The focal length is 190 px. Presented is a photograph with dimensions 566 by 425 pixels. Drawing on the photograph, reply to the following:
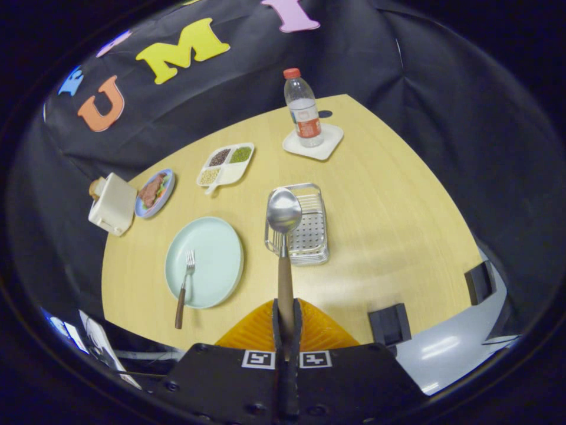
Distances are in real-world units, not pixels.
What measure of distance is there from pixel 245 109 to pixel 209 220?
2.084ft

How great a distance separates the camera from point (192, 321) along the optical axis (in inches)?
11.13

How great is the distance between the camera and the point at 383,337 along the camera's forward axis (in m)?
0.176

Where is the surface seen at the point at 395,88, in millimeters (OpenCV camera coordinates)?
(518, -681, 578)

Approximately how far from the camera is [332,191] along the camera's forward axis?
0.356m

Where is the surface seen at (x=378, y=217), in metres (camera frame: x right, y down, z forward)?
(0.165, 0.009, 0.299)

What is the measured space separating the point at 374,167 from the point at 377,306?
308mm

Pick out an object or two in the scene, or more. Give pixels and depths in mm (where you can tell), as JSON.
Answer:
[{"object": "wire cutlery holder", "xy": [307, 228]}, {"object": "pale green plate", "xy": [203, 262], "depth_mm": 344}, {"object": "wooden table", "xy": [382, 201], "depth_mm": 313}, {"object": "white coaster", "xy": [325, 148], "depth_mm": 418}, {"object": "spoon", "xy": [283, 228], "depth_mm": 195}, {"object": "fork", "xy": [185, 286], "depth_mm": 304}]

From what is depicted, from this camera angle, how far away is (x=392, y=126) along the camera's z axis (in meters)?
0.779

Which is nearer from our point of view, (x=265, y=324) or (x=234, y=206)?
(x=265, y=324)

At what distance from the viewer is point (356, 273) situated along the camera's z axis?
261 mm

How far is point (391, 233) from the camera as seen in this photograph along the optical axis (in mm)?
277

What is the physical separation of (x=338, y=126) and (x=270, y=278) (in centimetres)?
47.2

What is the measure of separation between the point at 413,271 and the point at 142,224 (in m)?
0.721

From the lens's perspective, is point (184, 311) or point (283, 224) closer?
point (283, 224)

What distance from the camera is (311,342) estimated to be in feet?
0.243

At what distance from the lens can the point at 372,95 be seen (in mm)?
662

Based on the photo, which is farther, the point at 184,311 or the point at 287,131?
the point at 287,131
